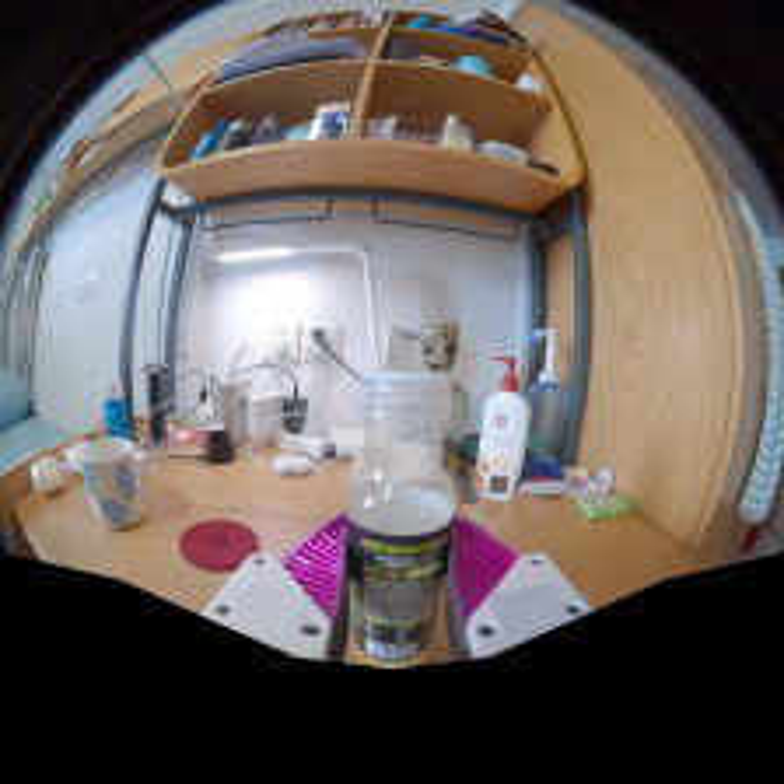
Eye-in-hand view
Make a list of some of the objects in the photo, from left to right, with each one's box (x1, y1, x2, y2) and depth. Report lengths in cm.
black cylindrical bottle: [144, 364, 168, 444], 44.0 cm
red round coaster: [178, 518, 259, 570], 23.8 cm
white power adapter: [248, 392, 284, 438], 53.3 cm
white pump bottle: [476, 357, 532, 483], 43.5 cm
blue bottle: [528, 329, 564, 458], 59.0 cm
green soap packet: [578, 494, 634, 518], 32.5 cm

